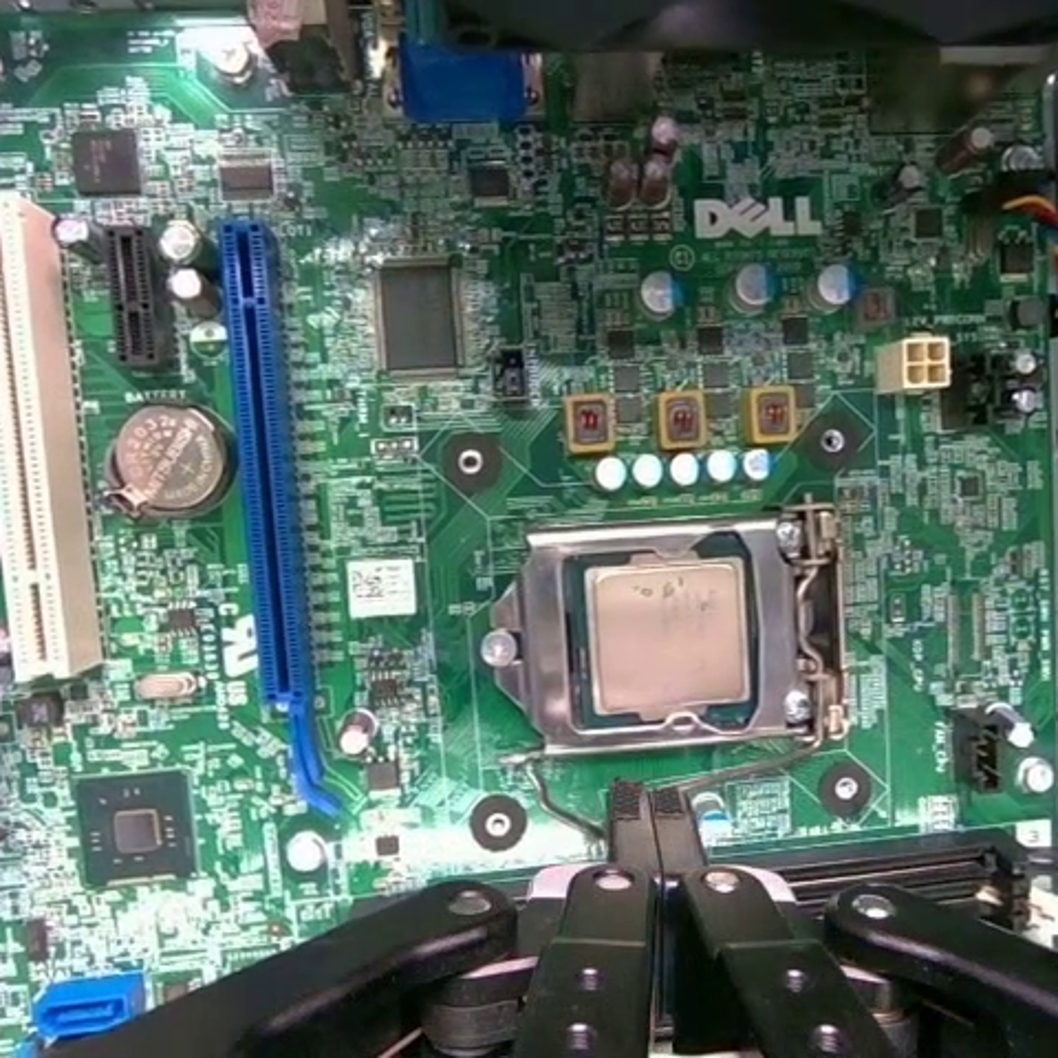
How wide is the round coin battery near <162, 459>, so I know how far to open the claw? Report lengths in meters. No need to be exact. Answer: Roughly 0.02 meters.
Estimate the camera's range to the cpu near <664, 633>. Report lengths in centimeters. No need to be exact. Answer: Roughly 18 centimeters.
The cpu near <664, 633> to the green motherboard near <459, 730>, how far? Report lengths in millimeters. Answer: Roughly 47 millimeters.
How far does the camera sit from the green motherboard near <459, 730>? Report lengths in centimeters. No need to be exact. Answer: Roughly 18 centimeters.
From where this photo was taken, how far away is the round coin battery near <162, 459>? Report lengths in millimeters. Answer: Roughly 165 millimeters.
